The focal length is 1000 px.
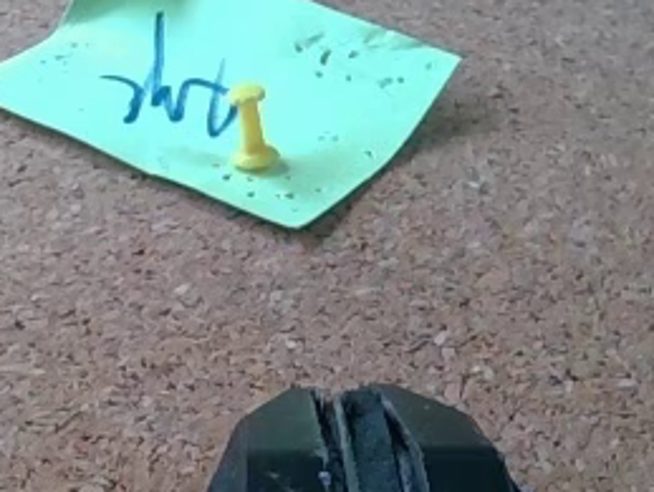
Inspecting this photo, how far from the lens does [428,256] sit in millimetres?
149

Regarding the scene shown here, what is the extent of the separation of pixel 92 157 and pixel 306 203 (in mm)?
38

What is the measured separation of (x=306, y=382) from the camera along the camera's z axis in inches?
5.01

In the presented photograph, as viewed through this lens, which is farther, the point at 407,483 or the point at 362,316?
the point at 362,316

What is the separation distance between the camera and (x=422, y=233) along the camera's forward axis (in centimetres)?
15.3

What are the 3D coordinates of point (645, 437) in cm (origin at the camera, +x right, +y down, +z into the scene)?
(3.8, 2.4, 12.2)

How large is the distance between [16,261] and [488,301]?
6.9cm

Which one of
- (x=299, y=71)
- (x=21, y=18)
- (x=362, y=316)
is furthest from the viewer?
(x=21, y=18)

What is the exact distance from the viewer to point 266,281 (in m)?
0.144

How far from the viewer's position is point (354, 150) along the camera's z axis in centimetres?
17.1

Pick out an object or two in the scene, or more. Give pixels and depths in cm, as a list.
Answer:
- yellow pushpin (251, 129): 16.5 cm

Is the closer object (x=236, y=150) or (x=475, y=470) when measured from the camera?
(x=475, y=470)

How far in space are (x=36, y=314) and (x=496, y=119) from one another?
89 millimetres

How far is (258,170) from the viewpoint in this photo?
0.165m

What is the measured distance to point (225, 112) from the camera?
0.179 meters

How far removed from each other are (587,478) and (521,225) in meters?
0.049

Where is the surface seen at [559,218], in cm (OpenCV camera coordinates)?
(3.6, -0.4, 15.8)

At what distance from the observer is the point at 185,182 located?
16.2cm
